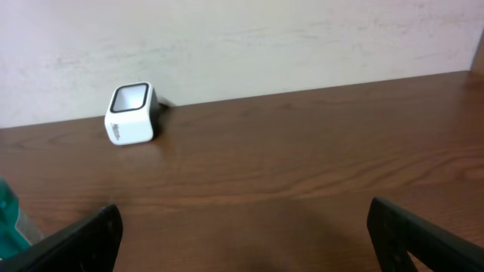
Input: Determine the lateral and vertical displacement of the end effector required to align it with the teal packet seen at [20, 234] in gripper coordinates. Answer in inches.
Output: In the gripper's frame, pointing the fingers straight at the teal packet seen at [20, 234] calls for a shift of 7.5 inches to the left and 3.8 inches down.
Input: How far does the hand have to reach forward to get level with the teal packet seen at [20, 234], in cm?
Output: Measured along the approach axis, the fingertips are short of the teal packet seen at [20, 234] by 8.3 centimeters.
